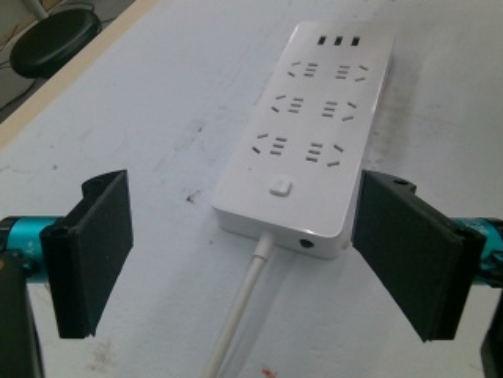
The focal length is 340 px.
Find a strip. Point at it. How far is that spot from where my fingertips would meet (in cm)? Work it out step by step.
Where the fingertips would meet: at (241, 211), depth ≈ 11.4 cm
Strip: at (318, 134), depth ≈ 24.1 cm
Forward = object depth - fingertip depth = 24.1 - 11.4 = 12.7 cm
Right of the fingertips ≈ 6.5 cm
Down from the fingertips ≈ -4.6 cm
Total distance = √(forward² + right² + down²) = √(12.7² + 6.5² + (-4.6)²) = 15.0 cm
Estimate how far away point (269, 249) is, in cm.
21.6
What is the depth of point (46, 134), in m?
0.37
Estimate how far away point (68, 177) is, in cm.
32.5
